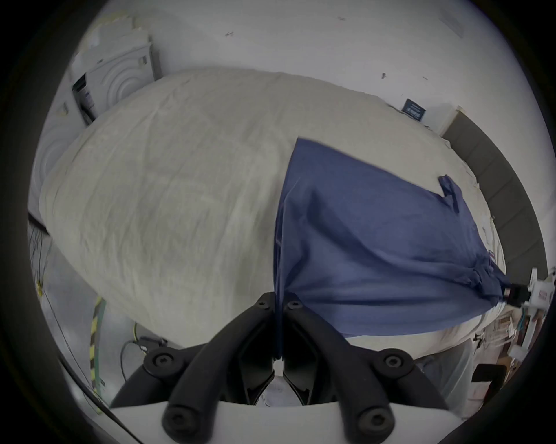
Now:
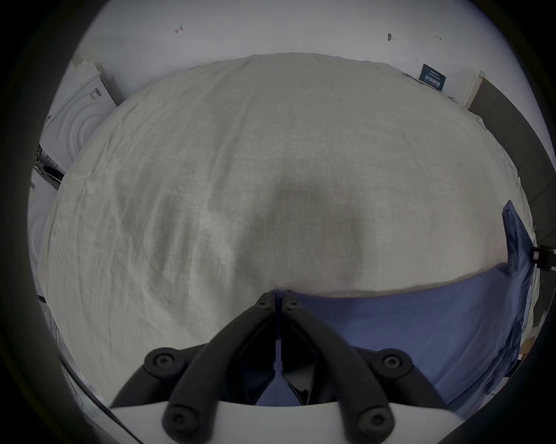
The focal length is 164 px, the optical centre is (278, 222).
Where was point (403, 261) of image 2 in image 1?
[354, 155]
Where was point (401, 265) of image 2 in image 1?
[353, 155]
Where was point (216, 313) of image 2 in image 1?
[279, 148]
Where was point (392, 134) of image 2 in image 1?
[357, 124]
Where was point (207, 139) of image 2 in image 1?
[270, 105]
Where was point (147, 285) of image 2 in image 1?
[239, 139]
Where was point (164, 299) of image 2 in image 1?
[250, 143]
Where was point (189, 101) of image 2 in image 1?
[249, 88]
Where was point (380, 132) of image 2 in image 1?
[351, 122]
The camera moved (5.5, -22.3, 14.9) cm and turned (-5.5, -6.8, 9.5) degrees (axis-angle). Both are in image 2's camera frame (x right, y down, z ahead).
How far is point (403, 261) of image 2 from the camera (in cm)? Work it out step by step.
Match in image 1: (354, 155)
Lens distortion: too large to triangulate
Depth by eye: about 11.1 cm
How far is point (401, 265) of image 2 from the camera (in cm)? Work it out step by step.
Match in image 1: (353, 155)
Lens distortion: too large to triangulate
Depth by eye: about 11.0 cm
